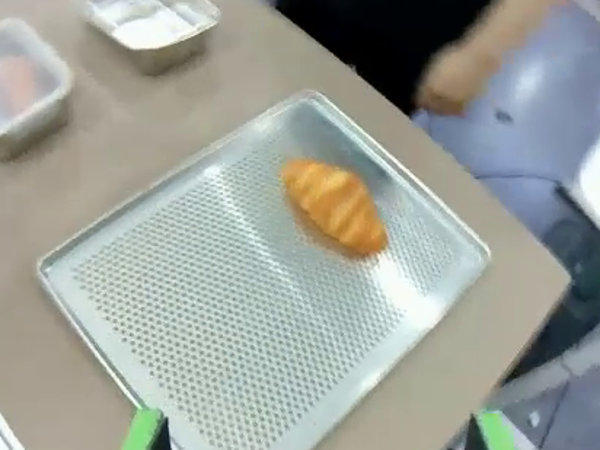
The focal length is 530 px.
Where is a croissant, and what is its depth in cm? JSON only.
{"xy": [337, 204], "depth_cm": 53.9}
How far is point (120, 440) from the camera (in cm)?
43.5
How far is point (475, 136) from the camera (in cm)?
197.5
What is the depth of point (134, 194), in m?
0.545
